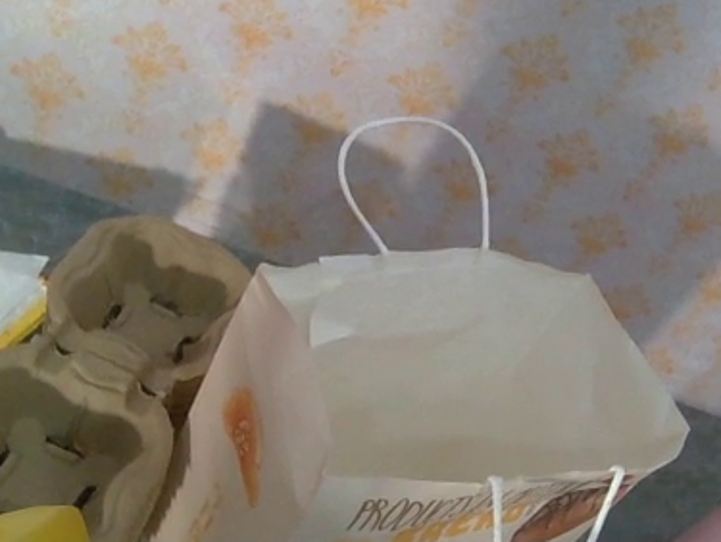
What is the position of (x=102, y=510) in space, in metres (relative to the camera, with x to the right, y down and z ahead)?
(-0.118, 0.110, 0.361)

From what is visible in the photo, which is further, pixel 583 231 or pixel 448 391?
pixel 583 231

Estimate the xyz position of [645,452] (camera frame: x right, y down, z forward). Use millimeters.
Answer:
(134, 86, 346)

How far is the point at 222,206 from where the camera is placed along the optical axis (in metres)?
0.715

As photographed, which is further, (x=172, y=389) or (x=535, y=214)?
(x=535, y=214)

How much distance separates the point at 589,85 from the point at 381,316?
323mm

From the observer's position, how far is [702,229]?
0.685 meters

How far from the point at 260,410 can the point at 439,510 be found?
0.272 feet

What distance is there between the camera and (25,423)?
0.409m

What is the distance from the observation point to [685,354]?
0.788m

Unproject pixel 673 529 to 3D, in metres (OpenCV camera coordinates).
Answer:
(0.295, 0.244, 0.690)

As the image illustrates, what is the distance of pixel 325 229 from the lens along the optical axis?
72.2 centimetres

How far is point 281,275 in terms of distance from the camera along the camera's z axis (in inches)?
13.34

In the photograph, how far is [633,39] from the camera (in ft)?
1.898

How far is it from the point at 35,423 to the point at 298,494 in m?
0.197

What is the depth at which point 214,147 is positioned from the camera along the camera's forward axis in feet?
2.219

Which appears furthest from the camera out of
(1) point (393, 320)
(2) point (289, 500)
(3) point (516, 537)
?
(1) point (393, 320)

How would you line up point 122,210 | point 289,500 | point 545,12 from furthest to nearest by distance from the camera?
point 122,210 → point 545,12 → point 289,500

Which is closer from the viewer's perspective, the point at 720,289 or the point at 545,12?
the point at 545,12

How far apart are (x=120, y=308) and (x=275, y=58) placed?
254mm

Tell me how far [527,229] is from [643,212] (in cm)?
10.8

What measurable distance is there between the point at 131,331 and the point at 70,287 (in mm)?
53

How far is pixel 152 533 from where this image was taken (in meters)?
0.445
